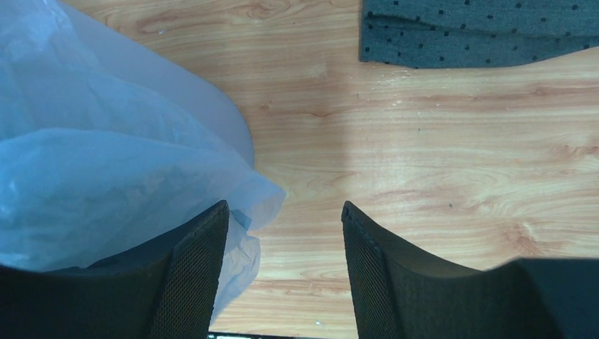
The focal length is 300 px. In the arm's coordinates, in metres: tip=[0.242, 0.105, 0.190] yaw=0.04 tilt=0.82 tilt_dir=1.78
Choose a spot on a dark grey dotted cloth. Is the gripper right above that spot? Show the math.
Dark grey dotted cloth: at (425, 33)
Going straight down, the gripper lands at: (321, 176)
Error right in the image ≈ 0.097 m
Error up in the image ≈ 0.134 m
Image right, in the arm's axes = (cos(yaw), sin(yaw)) = (cos(0.04), sin(0.04)) = (0.999, 0.040)
Image up, in the arm's axes = (-sin(yaw), cos(yaw)) = (-0.040, 0.999)
Move = error right × image right + error up × image up = 0.097 × (0.999, 0.040) + 0.134 × (-0.040, 0.999) = (0.092, 0.138) m
Goal = tip + move = (0.242, 0.105) + (0.092, 0.138) = (0.334, 0.243) m
Distance to move = √(0.092² + 0.138²) = 0.166 m
Lined up (within 0.02 m)? 0.166 ≥ 0.02, so no
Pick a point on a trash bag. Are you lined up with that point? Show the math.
Trash bag: at (115, 166)
Going straight down, the gripper lands at: (321, 176)
Error right in the image ≈ -0.036 m
Error up in the image ≈ 0.024 m
Image right, in the arm's axes = (cos(yaw), sin(yaw)) = (cos(0.04), sin(0.04)) = (0.999, 0.040)
Image up, in the arm's axes = (-sin(yaw), cos(yaw)) = (-0.040, 0.999)
Move = error right × image right + error up × image up = -0.036 × (0.999, 0.040) + 0.024 × (-0.040, 0.999) = (-0.037, 0.023) m
Goal = tip + move = (0.242, 0.105) + (-0.037, 0.023) = (0.205, 0.128) m
Distance to move = √((-0.037)² + 0.023²) = 0.044 m
Lined up (within 0.02 m)? 0.044 ≥ 0.02, so no
